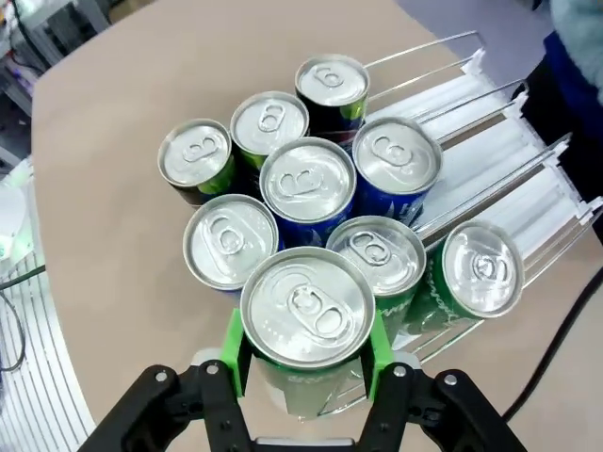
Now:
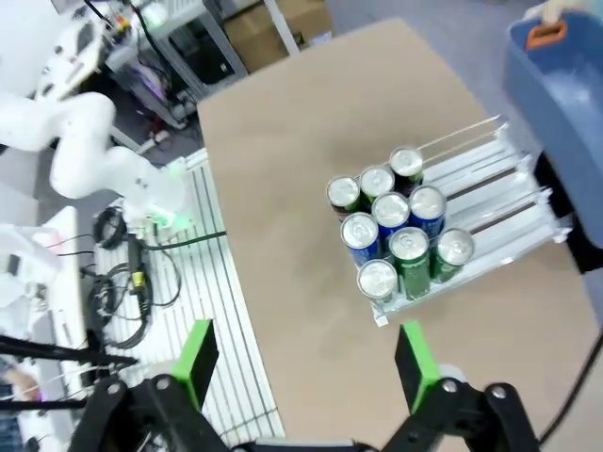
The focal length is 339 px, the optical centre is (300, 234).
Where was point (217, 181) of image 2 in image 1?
[38, 181]
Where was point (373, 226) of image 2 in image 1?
[265, 225]
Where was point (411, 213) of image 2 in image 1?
[360, 184]
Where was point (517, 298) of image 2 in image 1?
[544, 323]
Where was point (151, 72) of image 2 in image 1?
[32, 73]
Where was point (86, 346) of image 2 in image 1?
out of view
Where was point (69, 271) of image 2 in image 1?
out of view
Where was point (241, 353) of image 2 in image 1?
hidden
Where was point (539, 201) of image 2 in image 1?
[548, 163]
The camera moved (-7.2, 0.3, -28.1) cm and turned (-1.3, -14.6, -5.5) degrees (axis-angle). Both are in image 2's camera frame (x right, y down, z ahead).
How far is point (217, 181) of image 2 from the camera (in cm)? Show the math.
Same point in image 1: (38, 181)
Lens distortion: too large to triangulate
Estimated depth: about 73.8 cm
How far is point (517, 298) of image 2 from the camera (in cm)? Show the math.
Same point in image 1: (544, 323)
Lens distortion: too large to triangulate
Estimated depth: about 48.3 cm
